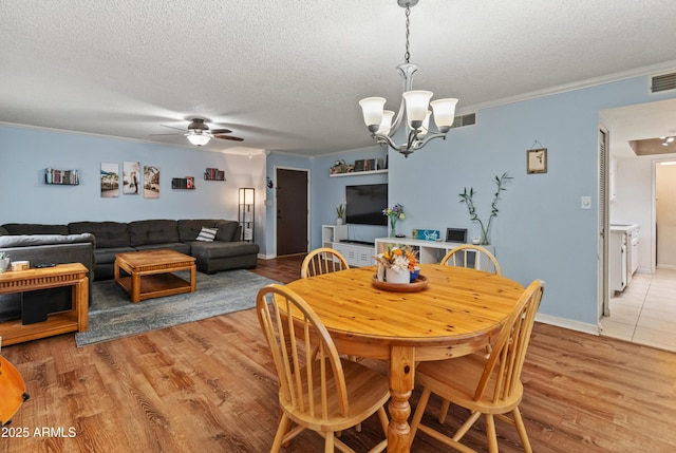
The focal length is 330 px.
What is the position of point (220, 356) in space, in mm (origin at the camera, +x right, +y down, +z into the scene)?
(-930, 1026, 2582)

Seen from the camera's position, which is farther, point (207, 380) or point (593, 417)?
point (207, 380)

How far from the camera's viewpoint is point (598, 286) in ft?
10.0

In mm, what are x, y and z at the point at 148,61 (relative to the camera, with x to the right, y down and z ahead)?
(-1542, -1340, 2660)

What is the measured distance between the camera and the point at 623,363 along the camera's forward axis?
96.3 inches

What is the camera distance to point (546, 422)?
1.79 m

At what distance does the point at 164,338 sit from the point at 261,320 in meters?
2.07

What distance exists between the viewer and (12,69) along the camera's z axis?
2.81m

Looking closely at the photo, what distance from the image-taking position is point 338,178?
7094 mm

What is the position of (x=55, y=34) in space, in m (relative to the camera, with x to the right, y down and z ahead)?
(-1.93, -1.31, 2.24)

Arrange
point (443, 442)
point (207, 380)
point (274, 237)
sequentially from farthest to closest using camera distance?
point (274, 237), point (207, 380), point (443, 442)

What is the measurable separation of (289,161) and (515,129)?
491cm

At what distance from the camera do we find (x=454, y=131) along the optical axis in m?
4.00

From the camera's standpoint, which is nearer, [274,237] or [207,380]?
[207,380]

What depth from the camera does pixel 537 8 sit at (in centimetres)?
195

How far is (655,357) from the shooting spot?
2.55m

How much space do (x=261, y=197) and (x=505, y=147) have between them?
4.91 meters

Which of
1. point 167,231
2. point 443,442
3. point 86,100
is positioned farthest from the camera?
point 167,231

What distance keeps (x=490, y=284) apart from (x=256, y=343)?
6.38ft

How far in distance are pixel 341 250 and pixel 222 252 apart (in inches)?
84.0

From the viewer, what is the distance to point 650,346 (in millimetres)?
2734

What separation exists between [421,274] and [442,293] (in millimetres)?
461

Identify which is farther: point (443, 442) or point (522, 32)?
point (522, 32)
